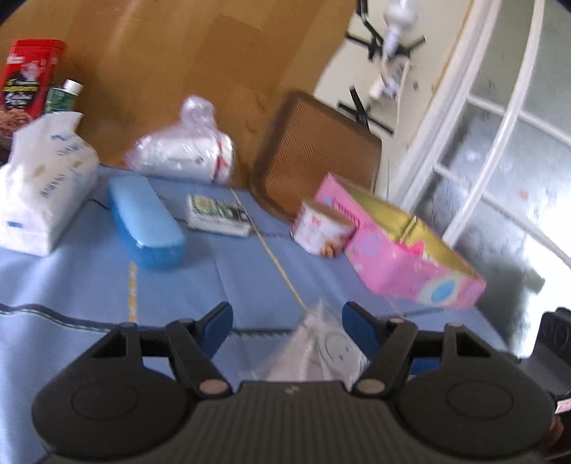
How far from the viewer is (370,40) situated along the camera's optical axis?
488 mm

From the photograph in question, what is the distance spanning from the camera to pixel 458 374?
2.23 inches

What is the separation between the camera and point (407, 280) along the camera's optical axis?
340mm

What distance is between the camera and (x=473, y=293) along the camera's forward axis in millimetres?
414

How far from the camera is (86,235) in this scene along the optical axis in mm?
190

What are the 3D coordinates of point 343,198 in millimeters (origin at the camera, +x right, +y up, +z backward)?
(91, 82, -458)

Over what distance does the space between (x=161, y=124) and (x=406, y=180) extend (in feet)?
2.379

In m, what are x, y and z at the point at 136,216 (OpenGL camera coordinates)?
(-0.135, 0.025, -0.201)

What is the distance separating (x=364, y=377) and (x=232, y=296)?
176mm

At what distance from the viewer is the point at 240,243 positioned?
307mm

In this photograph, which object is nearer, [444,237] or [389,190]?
[444,237]

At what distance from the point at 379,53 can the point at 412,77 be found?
0.542 feet

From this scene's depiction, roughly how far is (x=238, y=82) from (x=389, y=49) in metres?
0.335

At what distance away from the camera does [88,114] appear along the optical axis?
32.4 cm

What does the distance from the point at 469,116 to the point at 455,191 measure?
0.868 feet

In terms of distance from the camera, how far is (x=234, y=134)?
49.9cm

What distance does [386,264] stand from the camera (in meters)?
0.327

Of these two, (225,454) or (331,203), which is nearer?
(225,454)

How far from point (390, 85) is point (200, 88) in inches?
16.72

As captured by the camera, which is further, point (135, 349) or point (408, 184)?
point (408, 184)

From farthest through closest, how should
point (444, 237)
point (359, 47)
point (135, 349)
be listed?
point (444, 237)
point (359, 47)
point (135, 349)

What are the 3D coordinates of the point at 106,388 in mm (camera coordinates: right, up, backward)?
(-48, -37, -48)

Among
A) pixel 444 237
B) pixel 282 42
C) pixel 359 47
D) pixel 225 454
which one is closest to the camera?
pixel 225 454
